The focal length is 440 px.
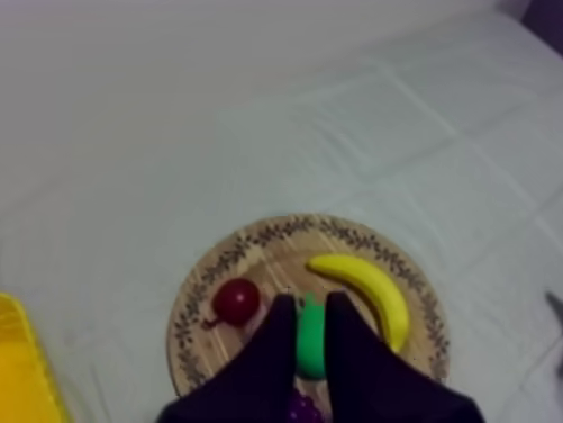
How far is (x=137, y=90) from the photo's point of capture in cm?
54.9

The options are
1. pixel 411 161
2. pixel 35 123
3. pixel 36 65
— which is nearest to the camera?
pixel 36 65

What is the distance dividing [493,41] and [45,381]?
1.090 m

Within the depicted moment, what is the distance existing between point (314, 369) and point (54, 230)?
15.12 inches

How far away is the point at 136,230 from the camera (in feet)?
1.796

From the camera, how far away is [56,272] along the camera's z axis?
503 mm

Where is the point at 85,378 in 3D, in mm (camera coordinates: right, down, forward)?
(-227, 190, 438)

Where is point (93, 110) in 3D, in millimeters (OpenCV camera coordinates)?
(-249, -133, 527)

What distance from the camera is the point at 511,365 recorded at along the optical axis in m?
0.481

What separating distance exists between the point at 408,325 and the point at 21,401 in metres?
0.475

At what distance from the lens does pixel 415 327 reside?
1.618 ft

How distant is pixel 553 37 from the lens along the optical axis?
3.981 ft

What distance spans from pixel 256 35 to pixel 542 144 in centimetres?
56.2

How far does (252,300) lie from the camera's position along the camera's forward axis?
465 mm

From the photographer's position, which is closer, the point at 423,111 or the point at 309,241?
the point at 309,241

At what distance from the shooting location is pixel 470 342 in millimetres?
497

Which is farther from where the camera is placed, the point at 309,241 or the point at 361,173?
the point at 361,173

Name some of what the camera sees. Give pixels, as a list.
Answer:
- pear (310, 338)
